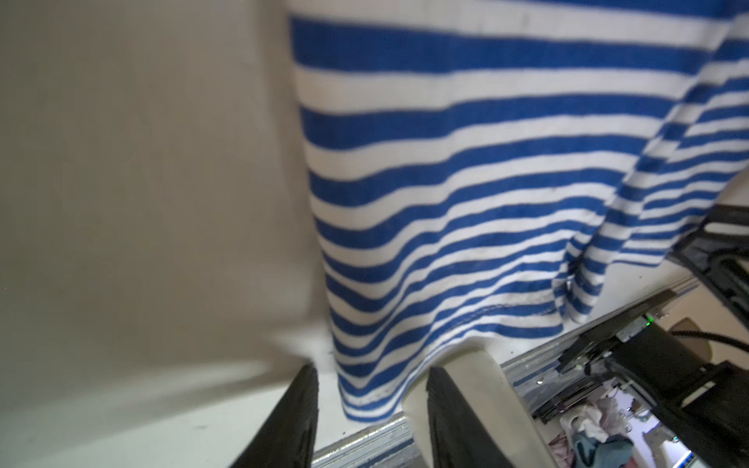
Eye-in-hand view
If the gripper were to line up with the cloth at 526,139, would it shift left or right?
a. left
b. right
Answer: b
Tell me whether the hand should shift up or down, as the wrist camera sees it, to point at the cloth at 526,139.
a. up
b. down
Answer: a
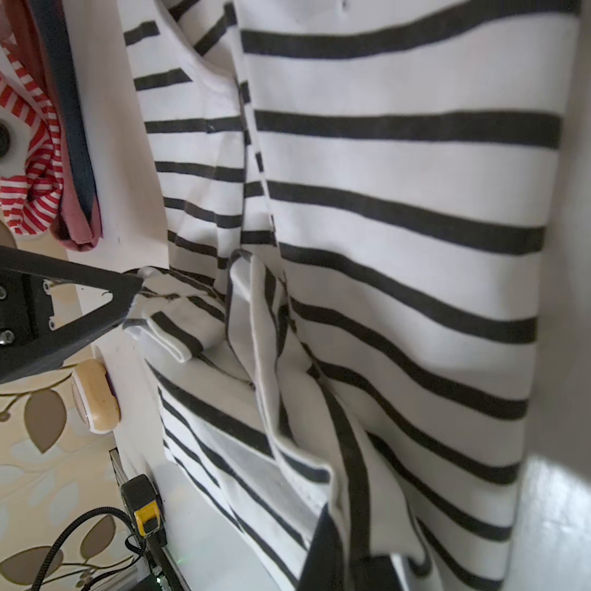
Tell me whether the hand should shift up or down, as the wrist camera sees it, to point at the black-striped cloth at 353,136.
a. down
b. up
Answer: b
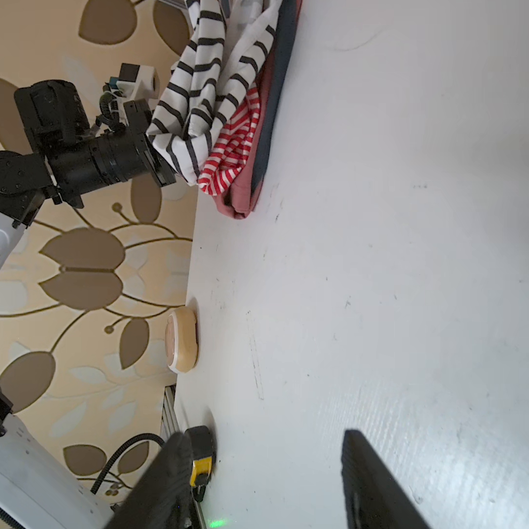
Tell me whether the hand should shift up or down, as the wrist camera sees it, to point at the black-striped cloth at 216,72.
a. up
b. down
Answer: a
